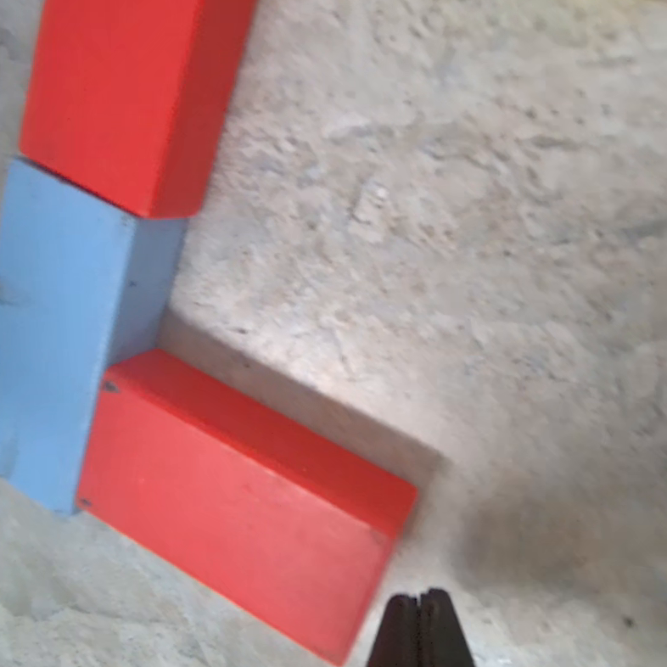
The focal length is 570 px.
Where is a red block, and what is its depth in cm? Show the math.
Location: (241, 501)
Endpoints: (92, 424), (381, 579)
Size in pixels = sqrt((381 - 92)^2 + (579 - 424)^2) = 328 px
True size ≈ 6.1 cm
Depth = focal length * true size / size in pixels = 570 * 6.1 / 328 = 10.6 cm
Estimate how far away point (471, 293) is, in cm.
9.9
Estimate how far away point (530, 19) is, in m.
0.09
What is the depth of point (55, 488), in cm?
11.3
